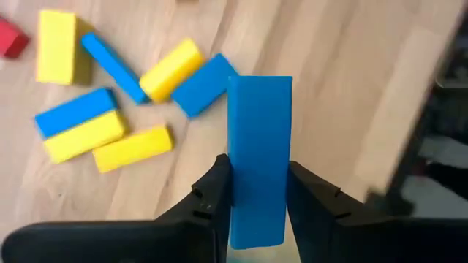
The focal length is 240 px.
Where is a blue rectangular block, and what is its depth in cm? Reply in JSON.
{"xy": [93, 103], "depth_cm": 22.1}
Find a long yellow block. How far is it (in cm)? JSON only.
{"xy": [98, 131], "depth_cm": 22.4}
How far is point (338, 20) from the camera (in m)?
0.23
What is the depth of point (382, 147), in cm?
24.9
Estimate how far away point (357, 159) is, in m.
0.25
